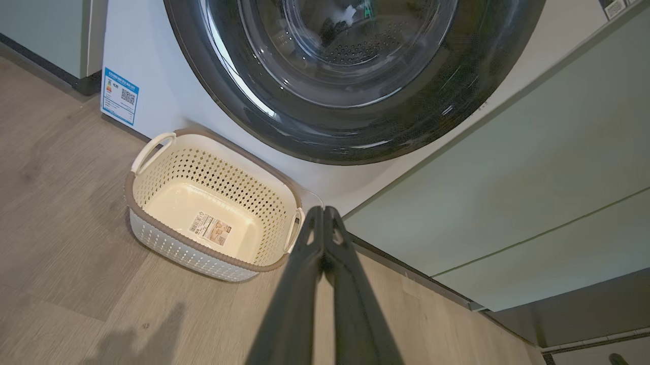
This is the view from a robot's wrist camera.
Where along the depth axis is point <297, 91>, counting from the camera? approx. 41.9cm
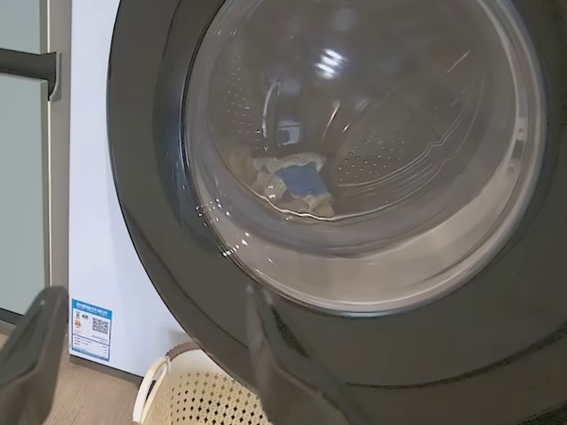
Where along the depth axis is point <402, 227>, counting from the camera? approx. 53.0cm
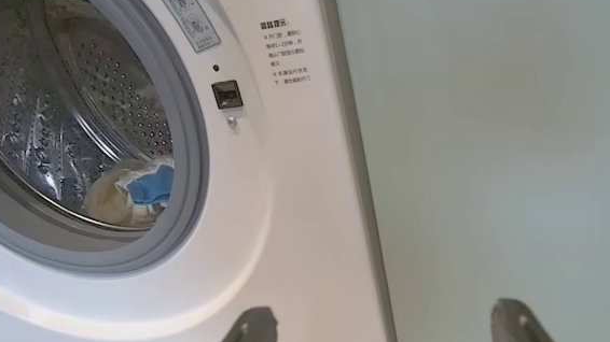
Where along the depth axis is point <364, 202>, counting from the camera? approx. 46.0cm
